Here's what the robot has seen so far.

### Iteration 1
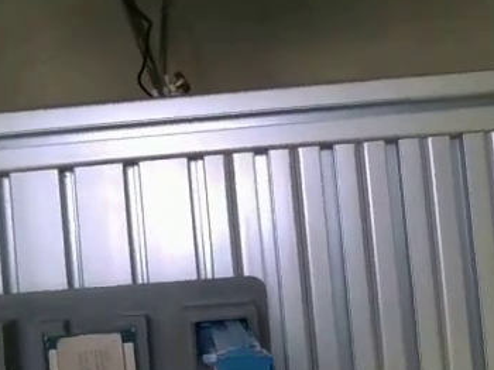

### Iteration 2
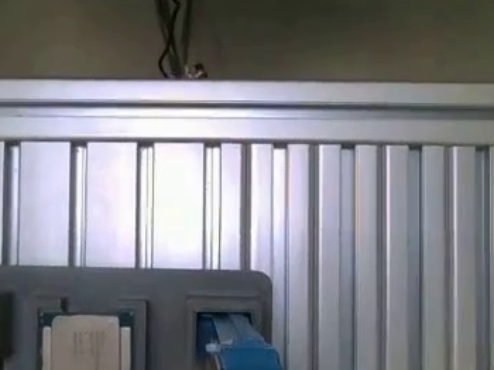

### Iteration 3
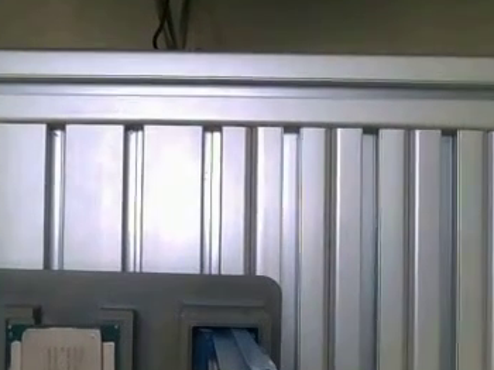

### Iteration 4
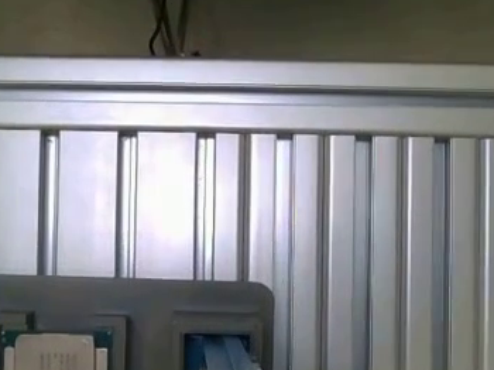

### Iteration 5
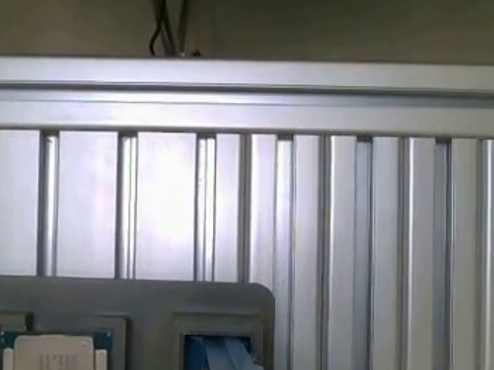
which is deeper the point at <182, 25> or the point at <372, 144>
As for the point at <182, 25> and the point at <372, 144>, the farther away is the point at <182, 25>.
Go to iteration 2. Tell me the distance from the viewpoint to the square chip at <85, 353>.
The image puts the square chip at <85, 353> at a depth of 28.7 centimeters.
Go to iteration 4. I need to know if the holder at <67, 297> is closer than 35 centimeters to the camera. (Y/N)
Y.
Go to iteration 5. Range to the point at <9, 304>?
The depth of the point at <9, 304> is 25.7 centimeters.
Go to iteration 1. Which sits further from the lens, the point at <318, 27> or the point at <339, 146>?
For the point at <339, 146> versus the point at <318, 27>, the deeper object is the point at <318, 27>.
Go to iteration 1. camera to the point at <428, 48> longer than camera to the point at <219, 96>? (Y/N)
Y.
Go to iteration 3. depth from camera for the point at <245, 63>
The point at <245, 63> appears at a camera distance of 28.7 centimeters.
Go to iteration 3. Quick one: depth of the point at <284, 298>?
Measured from the camera, the point at <284, 298> is 27.5 centimeters away.
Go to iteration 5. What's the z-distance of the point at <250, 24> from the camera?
In camera coordinates, the point at <250, 24> has a depth of 115.2 centimeters.
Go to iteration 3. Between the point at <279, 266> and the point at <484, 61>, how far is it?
Straight-line distance, the point at <484, 61> to the point at <279, 266>: 14.7 centimeters.
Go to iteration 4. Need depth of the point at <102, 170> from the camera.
The depth of the point at <102, 170> is 27.6 centimeters.
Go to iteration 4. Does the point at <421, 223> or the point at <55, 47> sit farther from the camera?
Out of the point at <421, 223> and the point at <55, 47>, the one further from the camera is the point at <55, 47>.
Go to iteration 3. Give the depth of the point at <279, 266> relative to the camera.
The depth of the point at <279, 266> is 27.6 centimeters.
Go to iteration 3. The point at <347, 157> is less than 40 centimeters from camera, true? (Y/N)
Y.
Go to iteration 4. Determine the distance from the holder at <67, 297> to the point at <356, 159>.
The direct distance between the holder at <67, 297> and the point at <356, 159> works out to 16.0 centimeters.
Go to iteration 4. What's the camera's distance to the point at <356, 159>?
The point at <356, 159> sits 28.9 centimeters from the camera.
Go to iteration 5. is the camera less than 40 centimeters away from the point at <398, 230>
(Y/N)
Y.
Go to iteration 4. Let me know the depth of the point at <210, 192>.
Along the camera's viewing axis, the point at <210, 192> is 28.0 centimeters out.
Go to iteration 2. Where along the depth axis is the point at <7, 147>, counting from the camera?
From the look of it, the point at <7, 147> is 32.2 centimeters from the camera.
